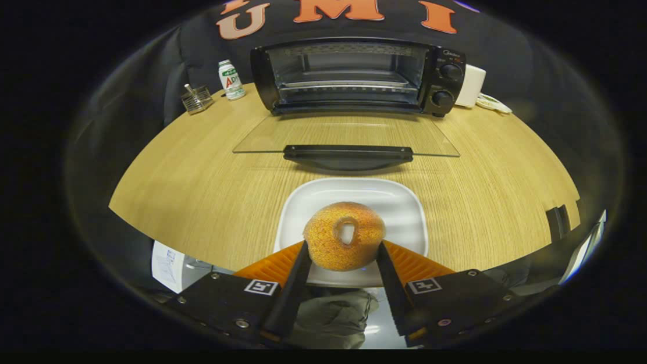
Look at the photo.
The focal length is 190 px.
When point (324, 38) and point (316, 278) are compared by camera distance, the farther is point (324, 38).
Looking at point (298, 157) and point (214, 74), what sits nearer the lens is point (298, 157).
Looking at point (334, 92) and point (237, 118), the one further back is point (237, 118).
distance from point (334, 92) to point (305, 85) is roughly 0.057 metres
